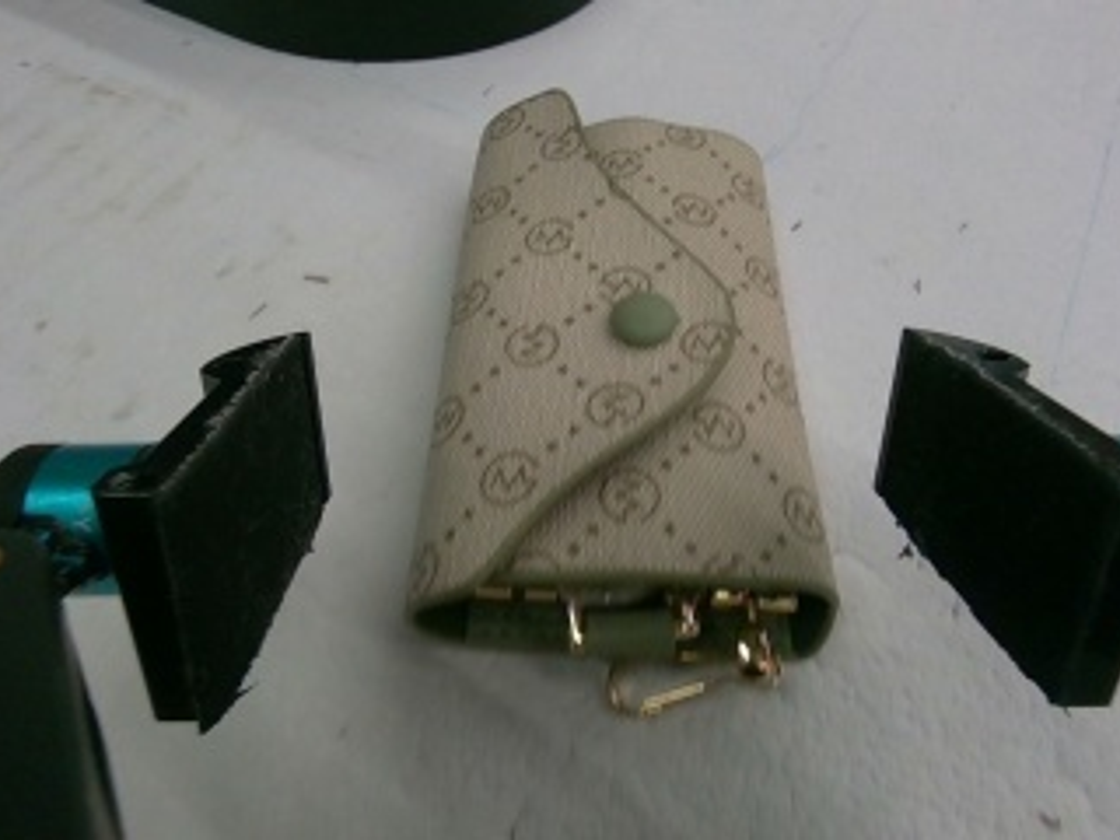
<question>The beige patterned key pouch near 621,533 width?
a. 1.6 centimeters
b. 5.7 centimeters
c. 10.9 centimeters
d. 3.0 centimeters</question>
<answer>b</answer>
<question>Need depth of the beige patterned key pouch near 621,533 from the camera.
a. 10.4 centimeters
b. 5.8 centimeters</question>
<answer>a</answer>
